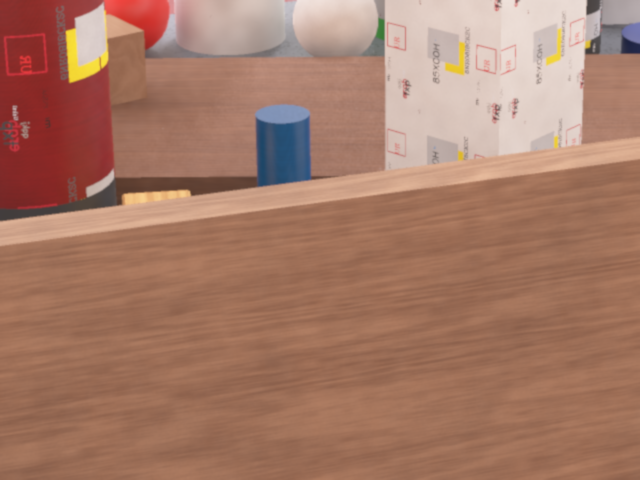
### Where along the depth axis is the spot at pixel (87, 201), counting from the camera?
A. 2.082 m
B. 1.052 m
B

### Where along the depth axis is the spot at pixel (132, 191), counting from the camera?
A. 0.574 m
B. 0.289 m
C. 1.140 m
C

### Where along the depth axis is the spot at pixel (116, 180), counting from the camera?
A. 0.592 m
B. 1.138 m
B

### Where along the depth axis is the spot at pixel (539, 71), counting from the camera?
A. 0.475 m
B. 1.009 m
B

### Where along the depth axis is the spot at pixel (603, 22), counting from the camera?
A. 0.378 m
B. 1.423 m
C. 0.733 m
B

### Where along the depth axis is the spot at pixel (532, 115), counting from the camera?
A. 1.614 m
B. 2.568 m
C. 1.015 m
C

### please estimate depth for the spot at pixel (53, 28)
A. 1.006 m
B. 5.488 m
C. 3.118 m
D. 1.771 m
A

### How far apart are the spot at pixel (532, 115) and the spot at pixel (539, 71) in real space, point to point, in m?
0.022 m.

